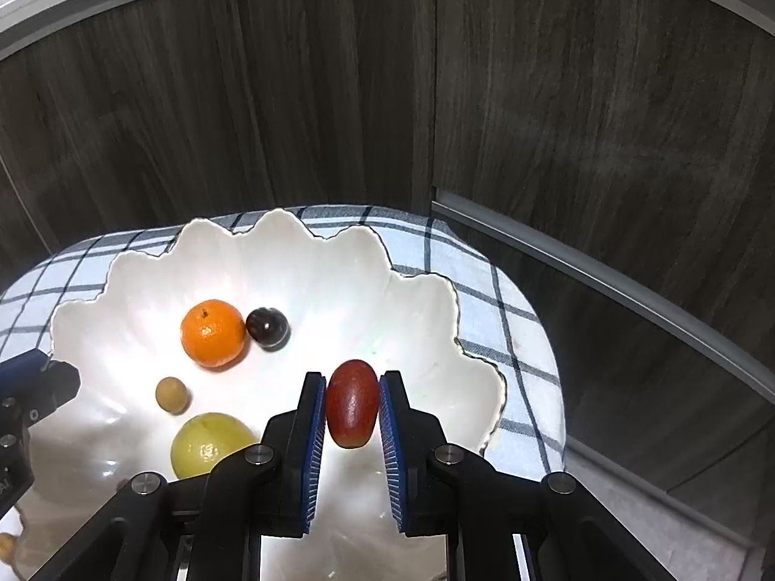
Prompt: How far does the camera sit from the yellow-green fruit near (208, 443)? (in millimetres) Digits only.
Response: 157

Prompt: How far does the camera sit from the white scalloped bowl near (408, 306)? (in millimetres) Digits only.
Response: 211

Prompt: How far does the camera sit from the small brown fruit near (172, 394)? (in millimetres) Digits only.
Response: 210

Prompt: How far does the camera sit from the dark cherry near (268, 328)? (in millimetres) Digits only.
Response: 239

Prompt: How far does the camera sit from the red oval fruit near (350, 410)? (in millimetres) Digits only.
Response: 112

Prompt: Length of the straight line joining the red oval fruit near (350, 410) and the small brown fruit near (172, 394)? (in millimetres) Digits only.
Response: 152

